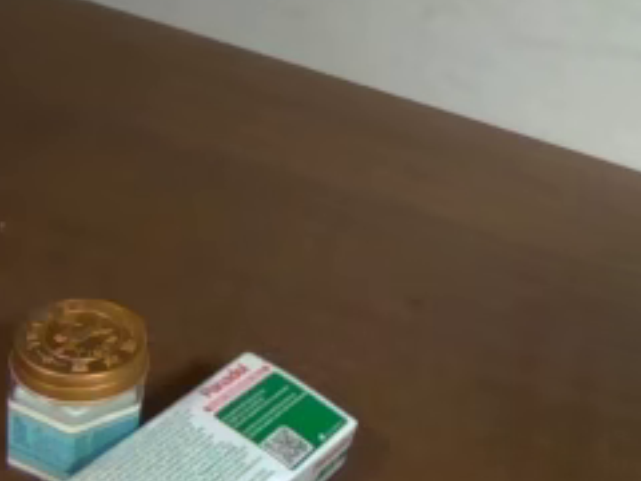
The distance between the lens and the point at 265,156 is 51.7 cm.
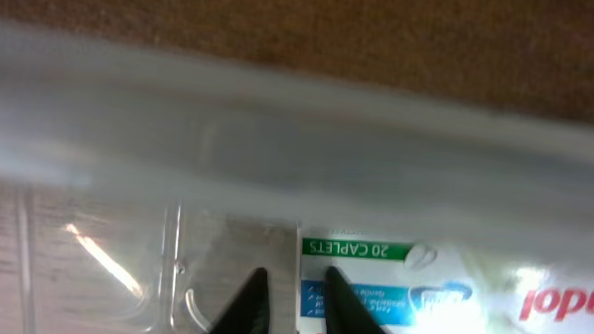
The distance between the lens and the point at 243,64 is 11.1 cm.
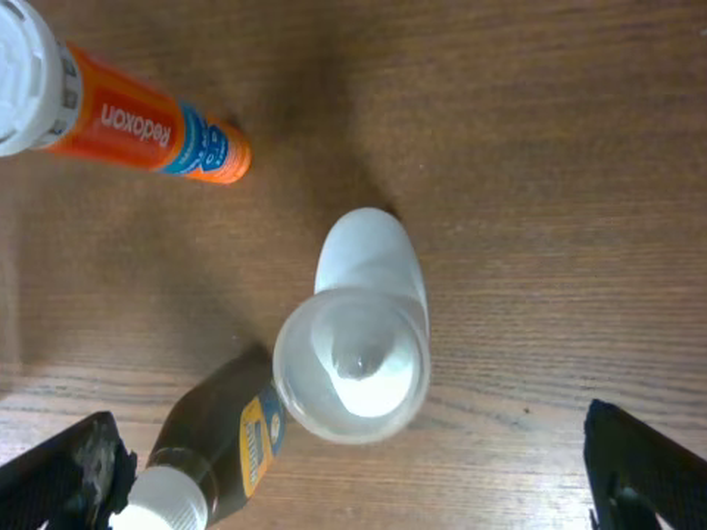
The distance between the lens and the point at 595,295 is 21.8 cm.
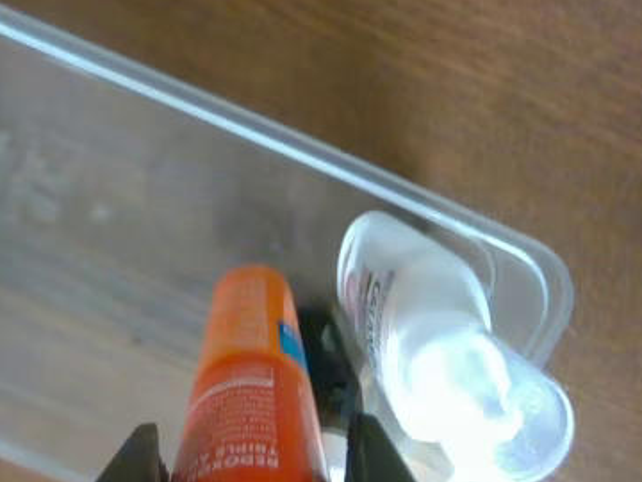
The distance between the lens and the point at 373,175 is 27.2 cm.
